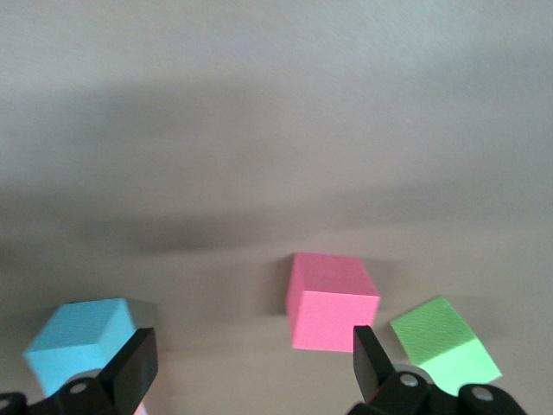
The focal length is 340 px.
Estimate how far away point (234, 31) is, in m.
0.231
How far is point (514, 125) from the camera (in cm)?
26.7
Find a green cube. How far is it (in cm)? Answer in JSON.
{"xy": [441, 343], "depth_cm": 29.1}
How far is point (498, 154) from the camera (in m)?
0.276
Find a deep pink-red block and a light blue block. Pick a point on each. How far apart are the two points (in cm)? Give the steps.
Deep pink-red block: pixel (333, 294), depth ≈ 25.5 cm
Light blue block: pixel (83, 335), depth ≈ 26.4 cm
Offset in the image plane ≈ 20.0 cm
Depth offset = 26.4 − 25.5 = 0.9 cm
Distance = √(offset in the image plane² + depth offset²) = √(20.0² + 0.9²) = 20.0 cm
